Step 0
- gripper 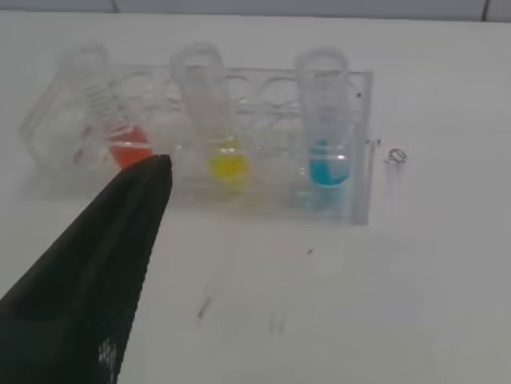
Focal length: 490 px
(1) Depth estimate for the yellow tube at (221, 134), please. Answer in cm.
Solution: Around 33.4 cm
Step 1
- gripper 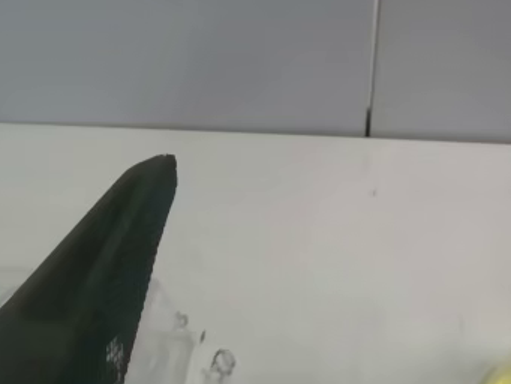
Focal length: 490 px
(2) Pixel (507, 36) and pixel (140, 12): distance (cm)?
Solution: Around 24.3 cm
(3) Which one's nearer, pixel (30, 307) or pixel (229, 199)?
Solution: Pixel (30, 307)
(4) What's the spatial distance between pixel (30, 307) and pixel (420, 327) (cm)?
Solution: Around 24.8 cm
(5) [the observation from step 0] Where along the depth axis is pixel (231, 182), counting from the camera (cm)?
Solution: Around 37.3 cm
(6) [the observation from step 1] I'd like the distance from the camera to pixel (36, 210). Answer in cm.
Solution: Around 38.1 cm
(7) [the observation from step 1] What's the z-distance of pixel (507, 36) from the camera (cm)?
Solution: Around 29.8 cm
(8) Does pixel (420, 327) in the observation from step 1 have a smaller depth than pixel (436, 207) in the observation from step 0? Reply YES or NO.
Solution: YES
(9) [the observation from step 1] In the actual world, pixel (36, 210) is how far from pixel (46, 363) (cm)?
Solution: Around 33.8 cm
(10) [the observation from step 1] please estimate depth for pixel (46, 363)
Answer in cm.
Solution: Around 7.0 cm
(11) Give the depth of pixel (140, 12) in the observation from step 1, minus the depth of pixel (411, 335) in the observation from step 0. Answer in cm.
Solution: 5.1 cm
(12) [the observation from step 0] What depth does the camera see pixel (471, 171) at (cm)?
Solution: Around 35.6 cm
